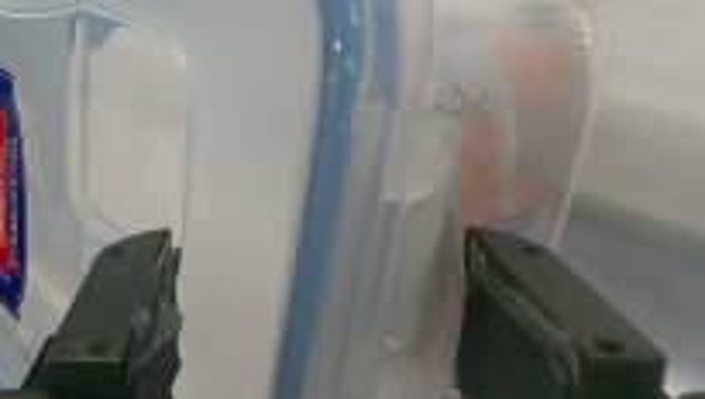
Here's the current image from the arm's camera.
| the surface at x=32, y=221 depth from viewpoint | 17 cm |
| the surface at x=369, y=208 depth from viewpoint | 8 cm |
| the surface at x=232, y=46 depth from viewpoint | 9 cm |
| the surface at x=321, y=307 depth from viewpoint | 8 cm |
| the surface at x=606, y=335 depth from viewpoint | 8 cm |
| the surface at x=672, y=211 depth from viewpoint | 27 cm |
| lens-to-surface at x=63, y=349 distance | 7 cm |
